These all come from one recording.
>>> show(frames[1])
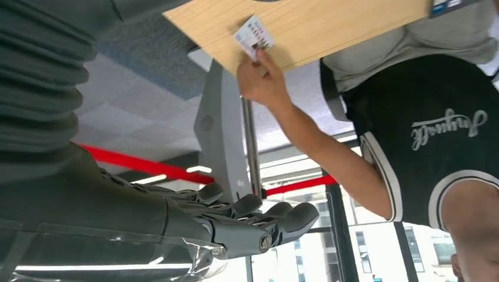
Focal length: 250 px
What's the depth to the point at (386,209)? Roughly 0.61 metres.
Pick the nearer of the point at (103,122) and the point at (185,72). The point at (185,72), I think.
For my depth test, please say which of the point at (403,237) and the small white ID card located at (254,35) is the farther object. The point at (403,237) is further.
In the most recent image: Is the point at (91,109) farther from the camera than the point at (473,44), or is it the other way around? Probably the point at (91,109).
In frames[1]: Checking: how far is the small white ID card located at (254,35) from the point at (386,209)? Close to 0.50 metres.
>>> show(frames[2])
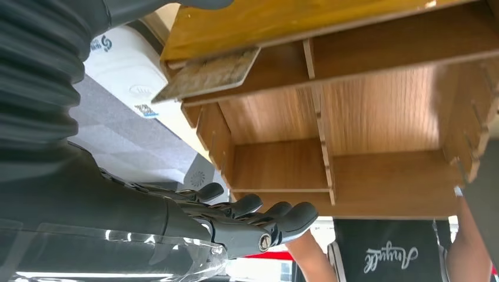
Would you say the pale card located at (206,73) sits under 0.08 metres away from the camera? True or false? false
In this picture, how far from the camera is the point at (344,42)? Roughly 0.16 metres from the viewpoint.
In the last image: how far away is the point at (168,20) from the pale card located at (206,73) Just about 0.11 metres.
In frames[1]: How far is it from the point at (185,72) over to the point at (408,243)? I'd say 3.12 metres.
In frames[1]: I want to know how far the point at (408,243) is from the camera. It's about 2.97 metres away.
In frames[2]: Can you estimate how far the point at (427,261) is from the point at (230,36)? Roughly 0.88 metres.
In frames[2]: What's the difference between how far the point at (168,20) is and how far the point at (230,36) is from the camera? 0.06 metres farther.
